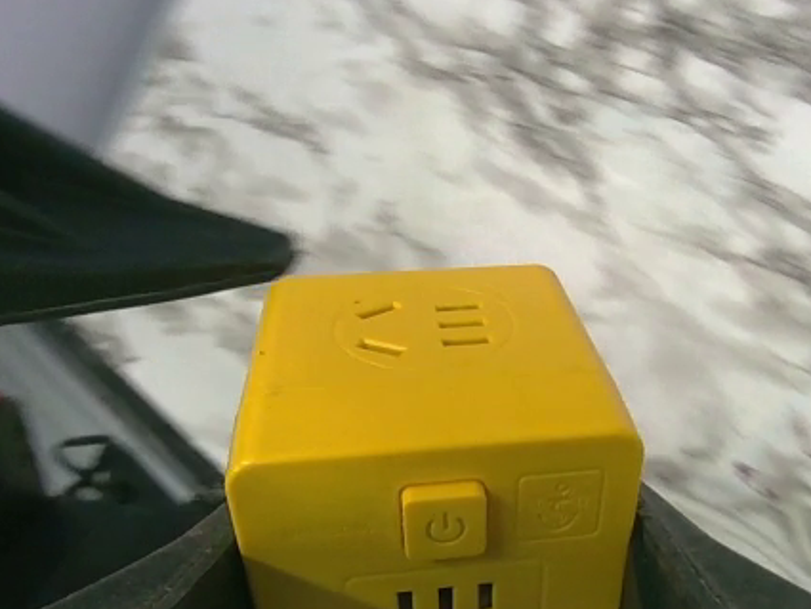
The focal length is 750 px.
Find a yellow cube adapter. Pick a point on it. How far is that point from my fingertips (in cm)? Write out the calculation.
Where the fingertips would meet: at (461, 497), depth: about 14.9 cm
Yellow cube adapter: at (436, 470), depth: about 10.5 cm
Ahead = object depth - fingertip depth = 10.5 - 14.9 = -4.4 cm
Right of the fingertips: about -0.2 cm
Down from the fingertips: about -0.9 cm
Total distance = sqrt(ahead^2 + right^2 + down^2) = sqrt((-4.4)^2 + (-0.2)^2 + (-0.9)^2) = 4.5 cm
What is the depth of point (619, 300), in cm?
41.1
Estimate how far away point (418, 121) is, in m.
0.464
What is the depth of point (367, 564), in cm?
11.2
